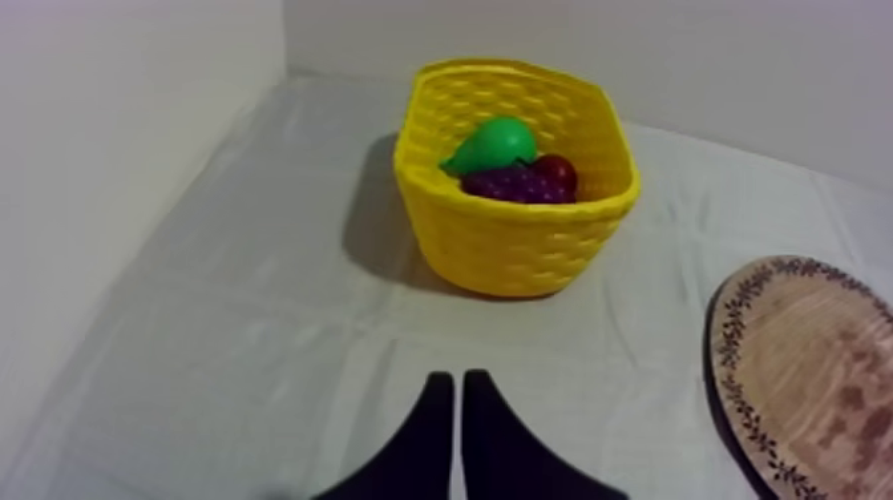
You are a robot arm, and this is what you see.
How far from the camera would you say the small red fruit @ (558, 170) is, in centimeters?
47.2 cm.

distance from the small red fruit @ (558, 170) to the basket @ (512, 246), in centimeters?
14.4 cm.

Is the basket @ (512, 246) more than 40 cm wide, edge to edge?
Nope.

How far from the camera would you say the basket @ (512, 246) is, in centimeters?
36.3 cm.

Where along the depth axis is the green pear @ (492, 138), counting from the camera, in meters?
0.490 m.

